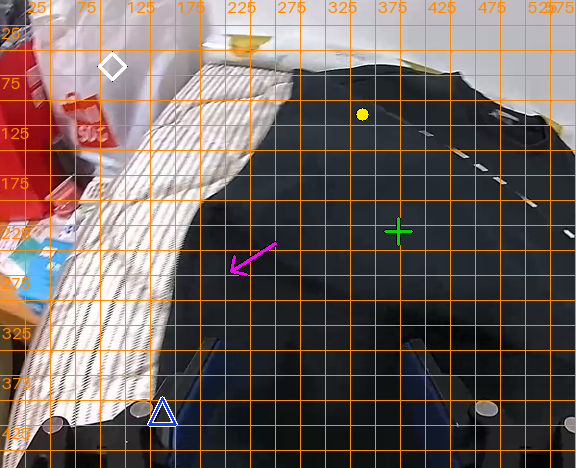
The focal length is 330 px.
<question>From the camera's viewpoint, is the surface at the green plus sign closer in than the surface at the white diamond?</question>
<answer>Yes.</answer>
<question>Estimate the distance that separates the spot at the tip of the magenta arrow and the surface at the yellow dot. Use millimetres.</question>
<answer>It's about 208 mm.</answer>
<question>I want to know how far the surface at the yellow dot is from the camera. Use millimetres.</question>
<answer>About 300 mm from the camera.</answer>
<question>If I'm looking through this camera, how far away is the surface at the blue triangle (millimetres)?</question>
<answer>Its depth is about 71 mm.</answer>
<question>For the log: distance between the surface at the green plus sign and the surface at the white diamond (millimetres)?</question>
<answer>I get 388 mm.</answer>
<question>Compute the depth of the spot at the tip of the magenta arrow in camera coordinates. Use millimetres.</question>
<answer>Depth: 188 mm.</answer>
